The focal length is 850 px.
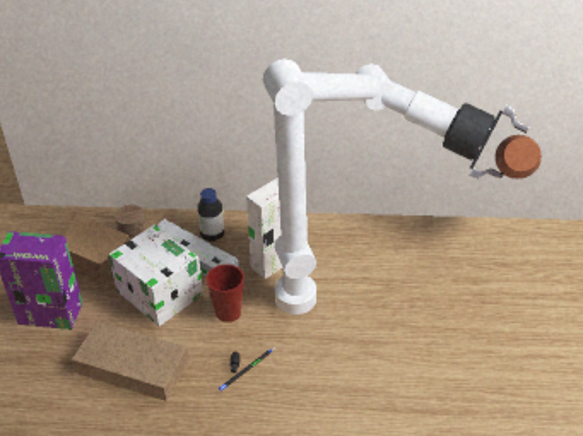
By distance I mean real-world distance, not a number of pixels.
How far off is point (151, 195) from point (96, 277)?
57.5 cm

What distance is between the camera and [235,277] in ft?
4.864

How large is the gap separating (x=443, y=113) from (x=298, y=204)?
0.307m

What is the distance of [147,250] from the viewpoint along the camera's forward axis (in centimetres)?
149.0

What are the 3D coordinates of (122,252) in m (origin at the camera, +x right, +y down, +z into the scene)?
(-0.298, 0.060, 1.488)

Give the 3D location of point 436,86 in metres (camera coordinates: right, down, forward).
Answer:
(0.311, -0.283, 1.862)

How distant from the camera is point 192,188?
82.60 inches

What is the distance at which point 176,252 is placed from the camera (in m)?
1.486

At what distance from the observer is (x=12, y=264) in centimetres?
138.3

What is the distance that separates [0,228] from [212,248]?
1.478 ft

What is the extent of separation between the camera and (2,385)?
1.396m

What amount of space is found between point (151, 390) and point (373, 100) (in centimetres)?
61.6

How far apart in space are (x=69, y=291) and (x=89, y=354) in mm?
126

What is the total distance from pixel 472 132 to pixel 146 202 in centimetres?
97.6

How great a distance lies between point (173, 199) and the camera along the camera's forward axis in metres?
2.124

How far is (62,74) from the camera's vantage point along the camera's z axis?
1887 mm

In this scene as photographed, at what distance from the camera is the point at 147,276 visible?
1.445m

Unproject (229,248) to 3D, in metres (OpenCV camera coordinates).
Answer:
(-0.118, 0.059, 1.630)
